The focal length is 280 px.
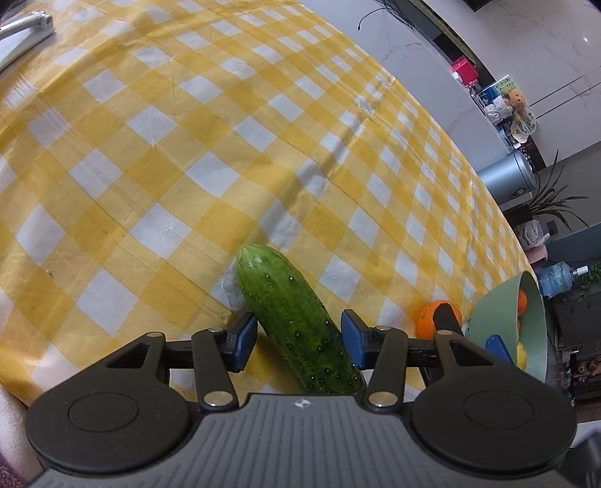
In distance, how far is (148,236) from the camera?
148 mm

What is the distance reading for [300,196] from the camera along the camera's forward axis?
0.702 feet

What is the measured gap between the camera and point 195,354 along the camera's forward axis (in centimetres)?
8.3

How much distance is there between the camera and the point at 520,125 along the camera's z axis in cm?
123.9

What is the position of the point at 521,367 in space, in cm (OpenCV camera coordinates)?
(28.8, 15.3, 25.9)

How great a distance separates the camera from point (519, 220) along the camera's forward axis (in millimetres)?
1594

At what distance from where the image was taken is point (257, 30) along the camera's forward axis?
258 millimetres

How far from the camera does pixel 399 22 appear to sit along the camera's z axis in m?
1.032

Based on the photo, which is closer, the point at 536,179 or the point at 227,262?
the point at 227,262

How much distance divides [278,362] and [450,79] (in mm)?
1635

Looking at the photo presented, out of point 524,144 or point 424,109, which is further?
point 524,144

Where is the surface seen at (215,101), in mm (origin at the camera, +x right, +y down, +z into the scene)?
(-71, -123, 200)

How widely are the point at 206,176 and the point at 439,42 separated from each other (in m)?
1.847

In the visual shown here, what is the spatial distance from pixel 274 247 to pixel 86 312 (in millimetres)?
129

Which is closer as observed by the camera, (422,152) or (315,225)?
(315,225)

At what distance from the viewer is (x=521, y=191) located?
3.934 ft

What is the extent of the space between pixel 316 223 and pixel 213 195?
8.2 cm

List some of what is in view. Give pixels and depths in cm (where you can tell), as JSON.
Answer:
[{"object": "pale green bowl", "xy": [500, 323], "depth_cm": 22.9}, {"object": "orange", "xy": [428, 323]}, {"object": "green cucumber", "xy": [297, 323], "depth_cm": 13.5}, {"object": "yellow-and-white checked cloth", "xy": [188, 158], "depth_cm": 17.5}]
